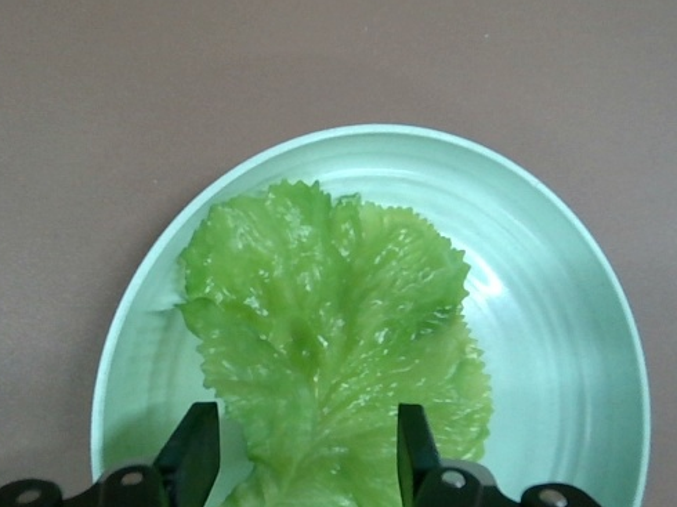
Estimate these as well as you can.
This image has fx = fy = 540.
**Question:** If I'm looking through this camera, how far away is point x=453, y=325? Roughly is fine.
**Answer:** 8 inches

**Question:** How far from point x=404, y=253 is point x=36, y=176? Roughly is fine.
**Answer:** 5 inches

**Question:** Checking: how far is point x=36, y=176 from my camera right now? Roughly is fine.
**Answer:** 7 inches

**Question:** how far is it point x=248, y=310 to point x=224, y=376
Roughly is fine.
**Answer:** 1 inch

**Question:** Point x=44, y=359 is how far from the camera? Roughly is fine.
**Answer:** 7 inches

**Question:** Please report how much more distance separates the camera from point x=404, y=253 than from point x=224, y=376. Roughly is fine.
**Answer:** 1 inch

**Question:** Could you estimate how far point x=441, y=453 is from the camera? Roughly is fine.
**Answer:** 7 inches

